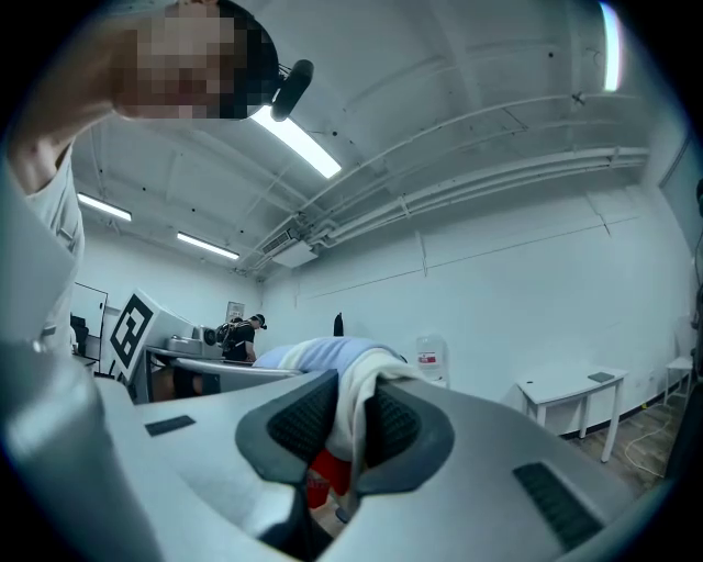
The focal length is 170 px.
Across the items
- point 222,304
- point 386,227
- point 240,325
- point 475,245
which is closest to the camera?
point 475,245

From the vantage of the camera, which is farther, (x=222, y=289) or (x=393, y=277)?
(x=222, y=289)

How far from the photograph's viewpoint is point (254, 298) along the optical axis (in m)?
4.015

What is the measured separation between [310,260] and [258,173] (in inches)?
70.36

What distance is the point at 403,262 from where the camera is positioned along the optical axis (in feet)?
6.703

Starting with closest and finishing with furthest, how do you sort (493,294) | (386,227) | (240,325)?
1. (493,294)
2. (240,325)
3. (386,227)

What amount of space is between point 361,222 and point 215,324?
3.801 meters

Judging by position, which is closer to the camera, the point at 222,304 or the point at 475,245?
the point at 475,245

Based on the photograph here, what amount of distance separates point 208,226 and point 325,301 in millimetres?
2800

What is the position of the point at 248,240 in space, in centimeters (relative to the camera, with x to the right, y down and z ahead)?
(-221.4, -91.4, 314.3)

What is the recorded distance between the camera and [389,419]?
0.267 feet

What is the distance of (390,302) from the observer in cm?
200.9

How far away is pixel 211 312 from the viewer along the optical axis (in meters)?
3.061

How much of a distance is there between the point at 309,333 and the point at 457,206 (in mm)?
2899

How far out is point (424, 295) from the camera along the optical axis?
5.855 ft

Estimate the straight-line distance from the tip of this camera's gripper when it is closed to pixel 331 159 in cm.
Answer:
160.9

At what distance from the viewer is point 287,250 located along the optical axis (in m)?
2.645

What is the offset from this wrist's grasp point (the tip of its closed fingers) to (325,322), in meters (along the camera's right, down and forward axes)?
(-0.419, 0.555, 2.449)

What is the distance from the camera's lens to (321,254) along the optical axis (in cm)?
307.3

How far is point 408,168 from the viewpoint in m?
1.658

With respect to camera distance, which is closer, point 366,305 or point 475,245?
point 475,245

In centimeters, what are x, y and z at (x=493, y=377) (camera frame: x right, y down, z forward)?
(132.8, 88.0, 115.6)

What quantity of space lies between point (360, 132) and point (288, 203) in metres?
1.440

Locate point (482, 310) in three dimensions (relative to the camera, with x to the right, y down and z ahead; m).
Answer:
(1.286, 0.261, 1.385)

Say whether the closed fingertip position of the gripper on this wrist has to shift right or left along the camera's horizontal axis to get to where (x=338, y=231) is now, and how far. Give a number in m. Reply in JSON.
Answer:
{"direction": "left", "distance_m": 0.173}

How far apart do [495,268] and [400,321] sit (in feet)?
3.916

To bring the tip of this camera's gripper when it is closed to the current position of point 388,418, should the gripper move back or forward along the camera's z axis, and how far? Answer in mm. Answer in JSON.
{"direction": "back", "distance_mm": 25}
